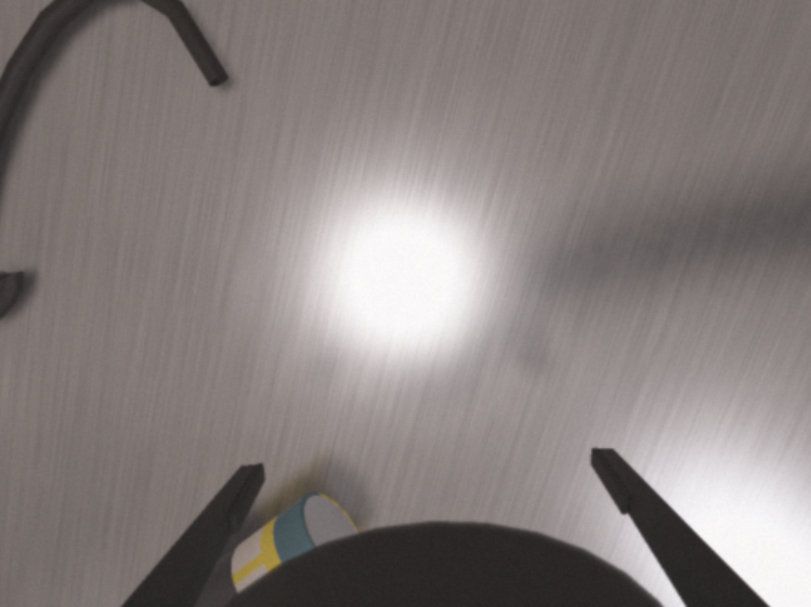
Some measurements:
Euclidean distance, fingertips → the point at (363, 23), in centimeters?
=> 13.1
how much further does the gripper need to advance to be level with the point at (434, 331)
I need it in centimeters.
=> 4.7
